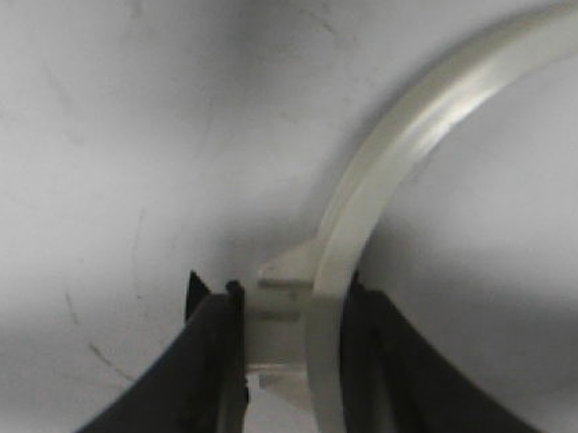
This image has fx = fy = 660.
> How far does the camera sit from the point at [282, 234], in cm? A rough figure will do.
~13cm.
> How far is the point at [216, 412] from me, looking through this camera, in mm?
~94mm.
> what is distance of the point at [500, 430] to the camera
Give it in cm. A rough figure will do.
~8cm.
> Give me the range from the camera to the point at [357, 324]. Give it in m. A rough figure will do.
~0.11m.
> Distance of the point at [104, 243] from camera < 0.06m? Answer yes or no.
No.
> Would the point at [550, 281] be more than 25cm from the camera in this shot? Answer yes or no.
No.
